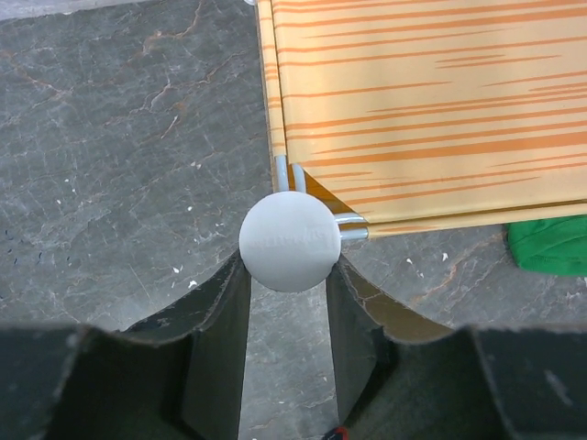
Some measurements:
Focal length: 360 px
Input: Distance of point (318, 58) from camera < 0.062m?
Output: no
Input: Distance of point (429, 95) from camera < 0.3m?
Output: yes
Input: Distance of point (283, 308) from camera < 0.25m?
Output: no
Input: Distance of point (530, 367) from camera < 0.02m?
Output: no
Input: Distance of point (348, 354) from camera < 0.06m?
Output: no
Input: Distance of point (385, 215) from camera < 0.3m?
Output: yes
